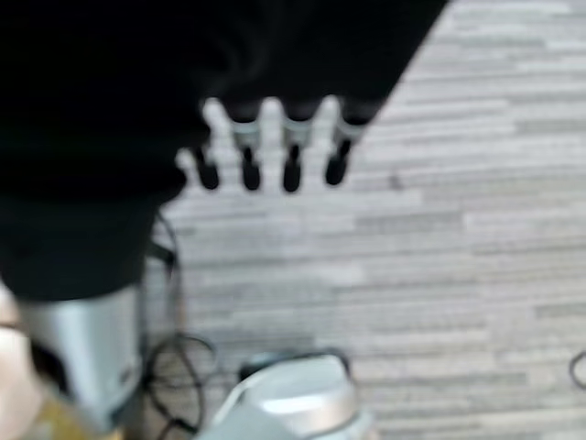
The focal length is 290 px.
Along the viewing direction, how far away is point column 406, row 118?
641 mm
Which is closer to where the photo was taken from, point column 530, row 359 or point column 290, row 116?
point column 290, row 116
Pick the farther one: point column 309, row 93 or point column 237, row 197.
point column 237, row 197
